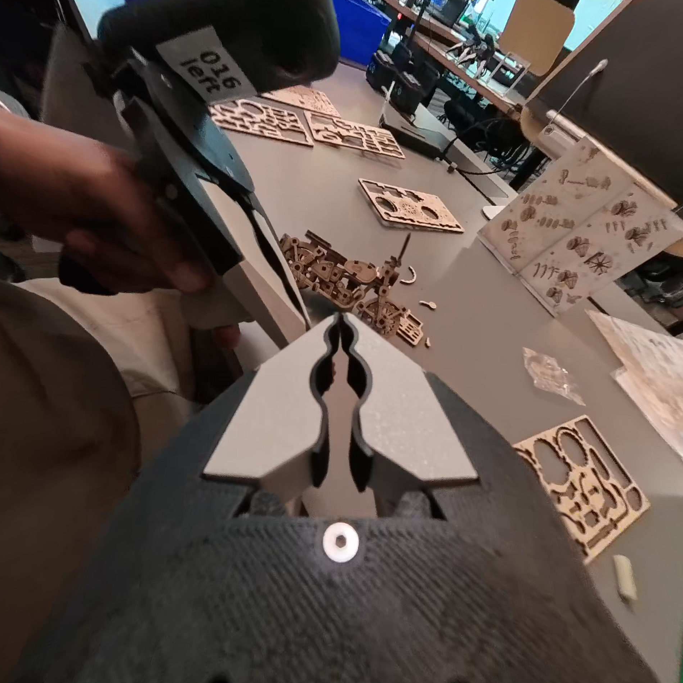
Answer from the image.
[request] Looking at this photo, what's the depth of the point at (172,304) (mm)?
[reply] 301mm.
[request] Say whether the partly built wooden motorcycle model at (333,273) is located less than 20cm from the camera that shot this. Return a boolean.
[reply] False
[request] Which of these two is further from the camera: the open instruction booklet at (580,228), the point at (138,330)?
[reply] The open instruction booklet at (580,228).
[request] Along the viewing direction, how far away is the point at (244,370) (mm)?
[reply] 204mm.
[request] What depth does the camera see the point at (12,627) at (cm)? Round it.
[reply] 11cm.
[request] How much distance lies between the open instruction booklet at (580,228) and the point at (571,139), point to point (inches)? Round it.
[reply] 5in.
